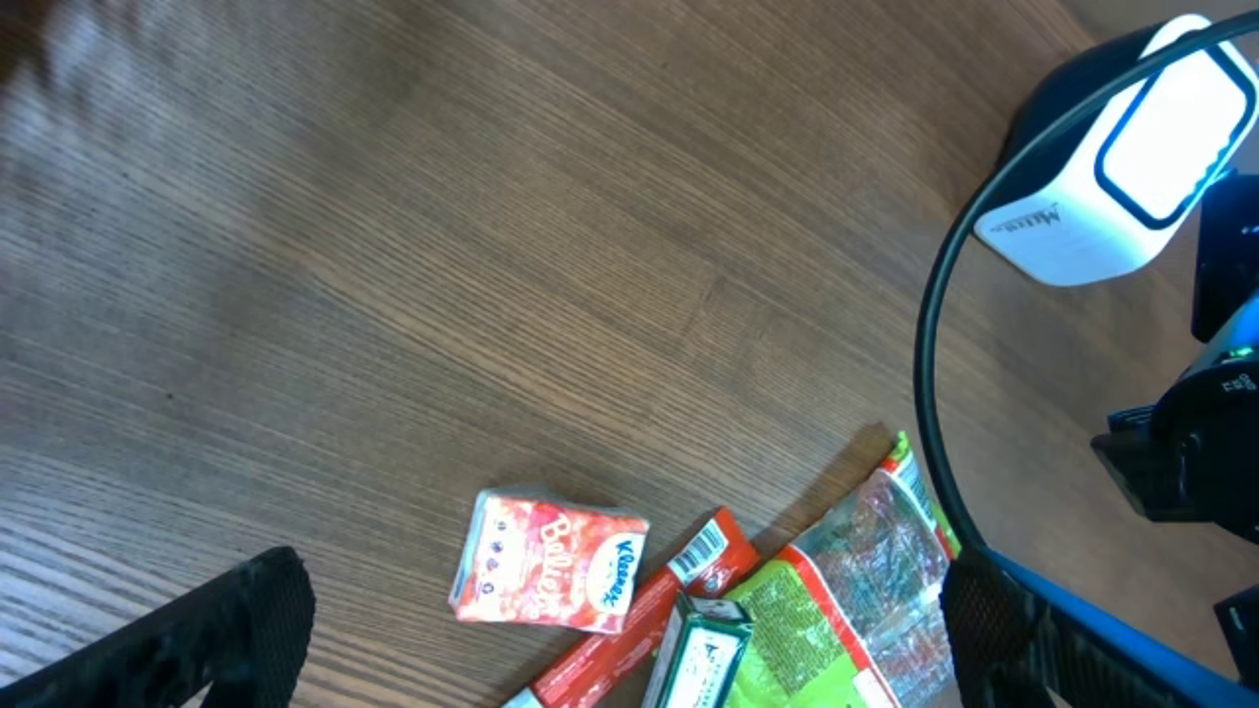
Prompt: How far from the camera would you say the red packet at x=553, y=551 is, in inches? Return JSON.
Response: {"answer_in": 10.3}

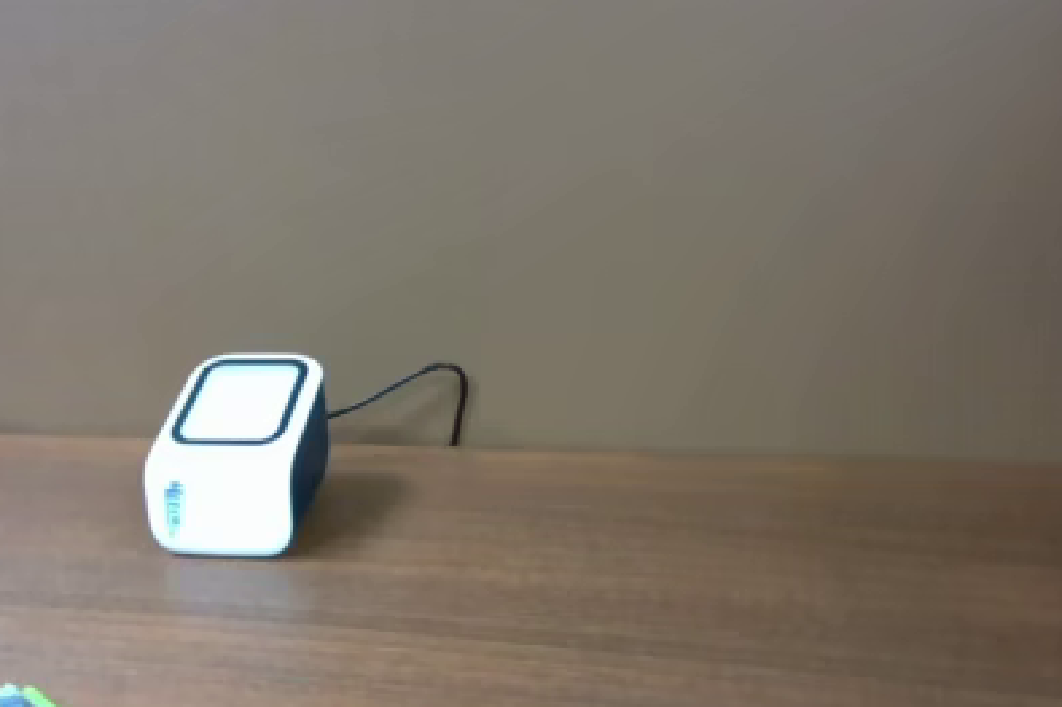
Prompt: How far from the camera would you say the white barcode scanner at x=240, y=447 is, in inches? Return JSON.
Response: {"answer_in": 19.8}

